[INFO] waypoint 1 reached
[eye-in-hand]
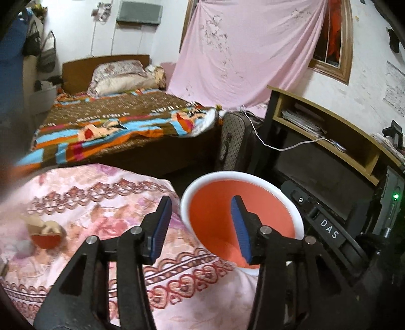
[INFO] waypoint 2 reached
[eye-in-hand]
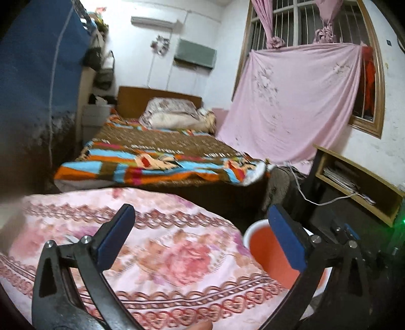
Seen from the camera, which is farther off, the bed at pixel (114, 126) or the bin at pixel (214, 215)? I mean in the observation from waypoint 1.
bed
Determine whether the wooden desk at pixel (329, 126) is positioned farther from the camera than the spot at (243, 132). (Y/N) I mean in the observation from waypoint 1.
N
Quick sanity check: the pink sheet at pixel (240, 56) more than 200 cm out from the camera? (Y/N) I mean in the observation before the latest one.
N
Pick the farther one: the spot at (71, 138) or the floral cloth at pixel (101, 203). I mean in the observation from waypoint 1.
spot at (71, 138)
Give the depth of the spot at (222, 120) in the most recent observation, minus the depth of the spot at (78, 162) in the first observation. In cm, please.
163.7
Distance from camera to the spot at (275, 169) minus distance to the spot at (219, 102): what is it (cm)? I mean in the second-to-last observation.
-24.0
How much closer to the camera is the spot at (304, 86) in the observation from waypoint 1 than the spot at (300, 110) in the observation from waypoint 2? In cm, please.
29.8
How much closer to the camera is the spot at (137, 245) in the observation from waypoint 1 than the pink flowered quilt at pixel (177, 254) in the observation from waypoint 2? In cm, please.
14.7
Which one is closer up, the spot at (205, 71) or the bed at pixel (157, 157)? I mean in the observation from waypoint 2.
bed at pixel (157, 157)
